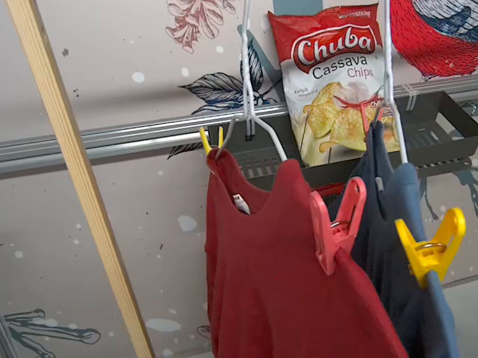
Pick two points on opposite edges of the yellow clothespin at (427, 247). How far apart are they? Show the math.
Actual size: about 2.8 cm
Edge pixels: (406, 255), (464, 235)
Size in pixels = sqrt((464 - 406)^2 + (255 - 235)^2) = 61 px
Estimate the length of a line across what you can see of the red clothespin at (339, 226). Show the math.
Actual size: about 2.3 cm
Edge pixels: (314, 229), (359, 224)
Size in pixels = sqrt((359 - 314)^2 + (229 - 224)^2) = 45 px
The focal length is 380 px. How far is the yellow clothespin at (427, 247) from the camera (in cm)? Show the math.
Distance = focal length * actual size / size in pixels = 380 * 2.8 / 61 = 17.4 cm
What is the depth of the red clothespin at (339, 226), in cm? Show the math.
Distance = focal length * actual size / size in pixels = 380 * 2.3 / 45 = 19.4 cm
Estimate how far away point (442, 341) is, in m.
0.17
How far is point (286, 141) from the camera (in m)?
0.60
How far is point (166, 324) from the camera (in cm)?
74.5
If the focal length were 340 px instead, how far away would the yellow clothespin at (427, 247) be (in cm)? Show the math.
Distance = focal length * actual size / size in pixels = 340 * 2.8 / 61 = 15.6 cm
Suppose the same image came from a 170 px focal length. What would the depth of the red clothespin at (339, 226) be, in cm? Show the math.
Distance = focal length * actual size / size in pixels = 170 * 2.3 / 45 = 8.7 cm
